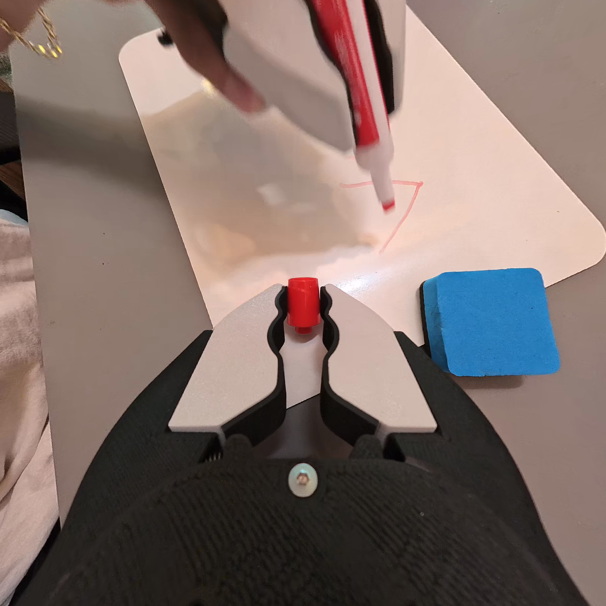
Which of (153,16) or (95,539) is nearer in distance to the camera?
(95,539)

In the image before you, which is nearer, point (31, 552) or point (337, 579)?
point (337, 579)

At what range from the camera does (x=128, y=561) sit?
40 mm

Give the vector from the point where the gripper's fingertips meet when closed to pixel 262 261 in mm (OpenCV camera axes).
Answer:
(-25, -18, 12)

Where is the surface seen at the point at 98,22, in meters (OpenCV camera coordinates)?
(-0.183, -0.251, 0.227)

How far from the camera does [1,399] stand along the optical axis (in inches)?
6.85

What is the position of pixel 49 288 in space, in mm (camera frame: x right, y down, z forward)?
(-162, -9, 163)

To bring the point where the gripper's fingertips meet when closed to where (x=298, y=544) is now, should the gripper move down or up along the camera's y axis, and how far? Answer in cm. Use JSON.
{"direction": "down", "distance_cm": 4.7}

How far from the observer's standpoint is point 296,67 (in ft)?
0.27

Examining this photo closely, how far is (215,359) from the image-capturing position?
8.3 cm

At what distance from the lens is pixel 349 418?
6.8 centimetres

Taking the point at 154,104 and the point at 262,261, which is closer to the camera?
the point at 262,261

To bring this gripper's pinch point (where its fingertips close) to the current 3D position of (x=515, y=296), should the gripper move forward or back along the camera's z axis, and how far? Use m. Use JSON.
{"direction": "back", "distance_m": 0.026}

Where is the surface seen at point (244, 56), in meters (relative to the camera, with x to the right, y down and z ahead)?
(-0.019, -0.080, 0.083)

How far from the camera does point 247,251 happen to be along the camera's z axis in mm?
159

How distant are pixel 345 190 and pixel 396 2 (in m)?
0.09

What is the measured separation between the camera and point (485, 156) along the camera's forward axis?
0.545 feet

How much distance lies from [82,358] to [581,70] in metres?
0.38

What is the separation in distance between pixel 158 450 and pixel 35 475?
22.8cm

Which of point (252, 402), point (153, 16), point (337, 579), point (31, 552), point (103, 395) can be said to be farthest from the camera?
point (153, 16)

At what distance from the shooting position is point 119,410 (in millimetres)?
140

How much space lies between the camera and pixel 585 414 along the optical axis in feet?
0.41

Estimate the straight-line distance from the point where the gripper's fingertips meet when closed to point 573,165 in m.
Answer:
0.19

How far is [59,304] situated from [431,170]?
0.25 metres

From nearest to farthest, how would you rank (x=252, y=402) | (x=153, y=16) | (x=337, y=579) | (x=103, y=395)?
(x=337, y=579), (x=252, y=402), (x=103, y=395), (x=153, y=16)

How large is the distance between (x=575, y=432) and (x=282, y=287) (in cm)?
15.9

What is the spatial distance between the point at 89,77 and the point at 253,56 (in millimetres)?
231
